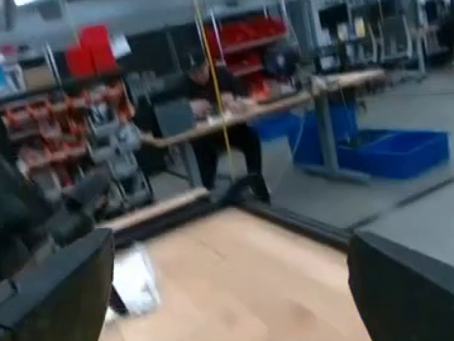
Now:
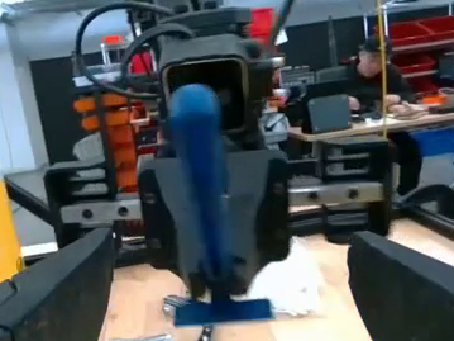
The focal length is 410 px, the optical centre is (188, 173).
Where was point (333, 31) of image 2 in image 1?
[171, 37]
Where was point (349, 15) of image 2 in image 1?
[183, 22]
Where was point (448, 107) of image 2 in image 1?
[271, 98]
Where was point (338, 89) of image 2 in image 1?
[177, 95]
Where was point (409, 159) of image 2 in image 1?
[251, 146]
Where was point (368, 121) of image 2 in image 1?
[209, 119]
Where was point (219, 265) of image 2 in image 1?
hidden
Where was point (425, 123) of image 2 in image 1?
[255, 115]
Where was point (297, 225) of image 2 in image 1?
[143, 232]
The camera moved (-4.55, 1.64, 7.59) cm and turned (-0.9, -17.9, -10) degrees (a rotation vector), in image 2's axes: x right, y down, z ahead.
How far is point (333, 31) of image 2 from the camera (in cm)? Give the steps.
Same point in image 1: (171, 37)
Lens distortion: small
Corrected for the turn = (171, 37) rotated by (0.9, 17.9, 10) degrees = (328, 34)
Parallax in x = 328 − 333 = -5 px, too small to triangulate
Depth by eye ≈ 496.8 cm
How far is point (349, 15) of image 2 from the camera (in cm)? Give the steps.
Same point in image 1: (183, 22)
Lens distortion: small
Corrected for the turn = (183, 22) rotated by (0.9, 17.9, 10) degrees = (344, 19)
Parallax in x = 344 − 349 = -5 px, too small to triangulate
Depth by eye ≈ 499.4 cm
